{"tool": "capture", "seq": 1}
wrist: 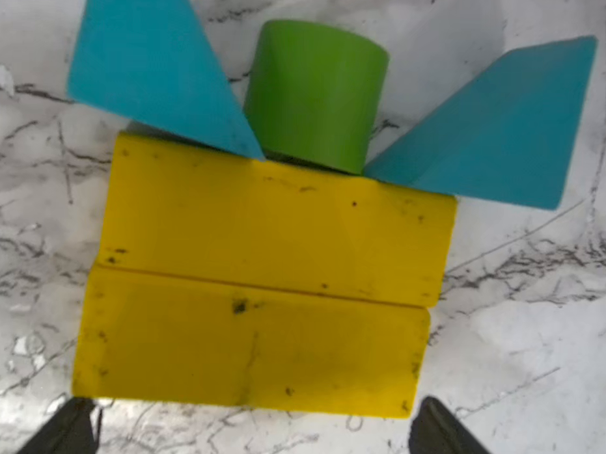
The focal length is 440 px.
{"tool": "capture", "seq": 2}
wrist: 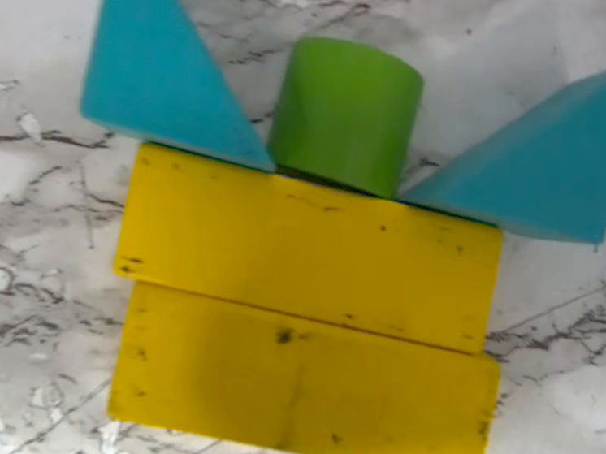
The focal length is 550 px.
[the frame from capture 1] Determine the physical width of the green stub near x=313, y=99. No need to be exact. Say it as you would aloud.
Three centimetres

